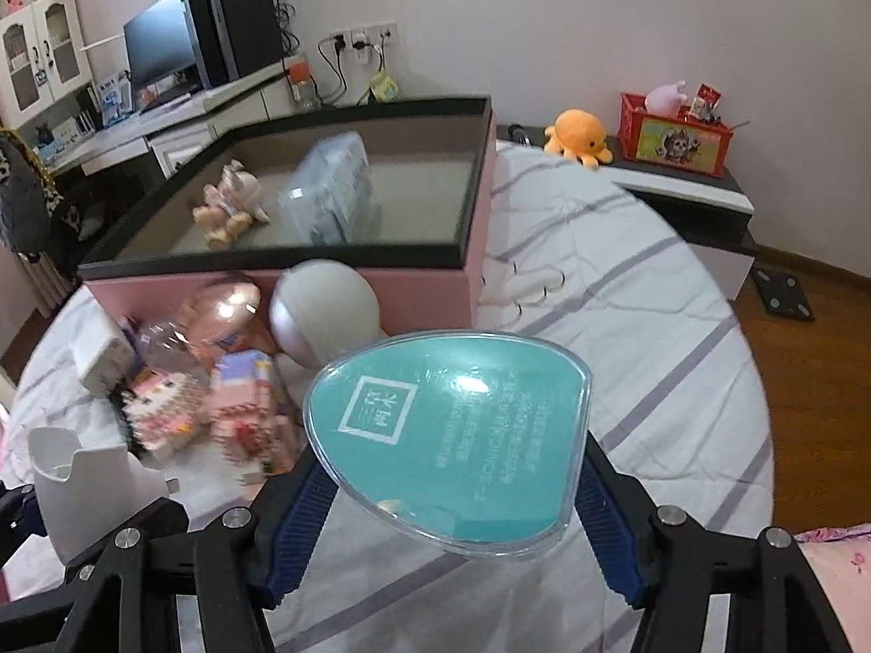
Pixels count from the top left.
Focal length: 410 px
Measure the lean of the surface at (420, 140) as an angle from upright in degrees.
11

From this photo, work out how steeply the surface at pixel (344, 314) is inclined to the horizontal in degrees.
49

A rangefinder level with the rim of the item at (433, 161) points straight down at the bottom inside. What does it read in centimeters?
5

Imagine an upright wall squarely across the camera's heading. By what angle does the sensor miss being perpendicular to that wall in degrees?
44

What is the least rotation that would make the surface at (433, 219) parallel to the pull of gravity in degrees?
89

